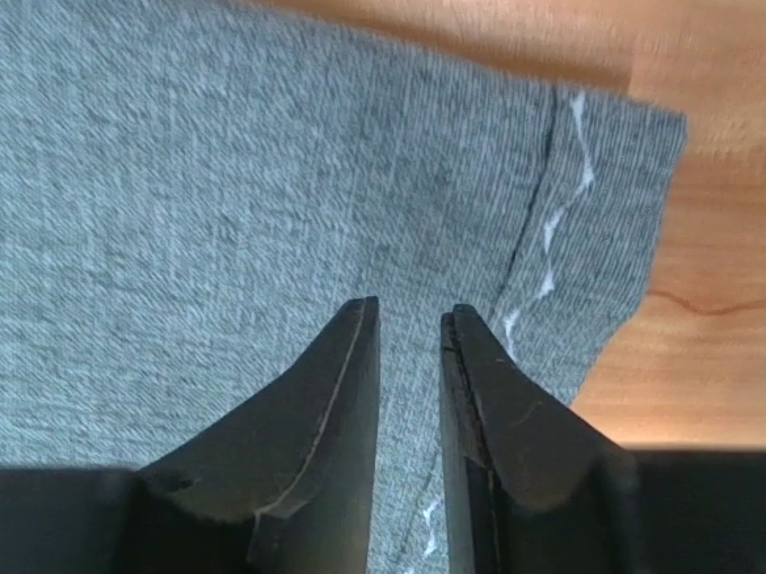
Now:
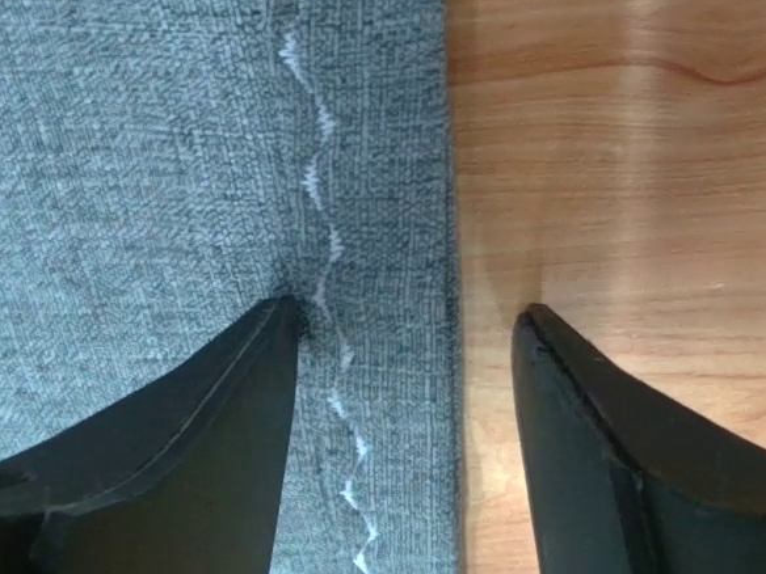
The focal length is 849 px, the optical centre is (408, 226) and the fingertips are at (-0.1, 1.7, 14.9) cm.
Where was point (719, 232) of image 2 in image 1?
[685, 403]
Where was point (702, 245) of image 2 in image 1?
[673, 411]
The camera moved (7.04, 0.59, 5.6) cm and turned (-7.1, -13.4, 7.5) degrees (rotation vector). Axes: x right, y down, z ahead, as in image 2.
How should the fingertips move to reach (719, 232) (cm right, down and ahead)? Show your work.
Same point in image 1: (685, 403)
Lens distortion: small
With the camera's turn undone = (685, 403) rotated by (7.1, 13.4, -7.5) degrees = (937, 254)
Shift in x = 937 - 719 = 218 px
Pixels from centre = 937 - 408 = 529 px
Depth = (focal length * move right - pixels from centre * move ahead) / shift = (849 * 7.04 - 529 * 5.6) / 218 = (5976.96 - 2962.4) / 218 = 3014.56 / 218 = 13.8 cm
Right of the camera = (x - centre x) * depth / focal length = (719 - 408) * 13.8 / 849 = 5.1 cm
Down from the camera = (y - centre y) * depth / focal length = (232 - 226) * 13.8 / 849 = 0.1 cm
From the fingertips = (right, down, depth) - fingertips = (5.1, 0.1, 13.8) - (-0.1, 1.7, 14.9) = (5.2, -1.6, -1.1) cm
If I closed now, would that point be between the fingertips? no
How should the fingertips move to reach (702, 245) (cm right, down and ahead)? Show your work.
Same point in image 1: (673, 411)
Lens distortion: small
With the camera's turn undone = (673, 411) rotated by (7.1, 13.4, -7.5) degrees = (923, 264)
Shift in x = 923 - 702 = 221 px
Pixels from centre = 923 - 408 = 515 px
Depth = (focal length * move right - pixels from centre * move ahead) / shift = (849 * 7.04 - 515 * 5.6) / 221 = (5976.96 - 2884) / 221 = 3092.96 / 221 = 14.0 cm
Right of the camera = (x - centre x) * depth / focal length = (702 - 408) * 14.0 / 849 = 4.8 cm
Down from the camera = (y - centre y) * depth / focal length = (245 - 226) * 14.0 / 849 = 0.3 cm
From the fingertips = (right, down, depth) - fingertips = (4.8, 0.3, 14.0) - (-0.1, 1.7, 14.9) = (4.9, -1.4, -0.9) cm
If I closed now, would that point be between the fingertips? maybe
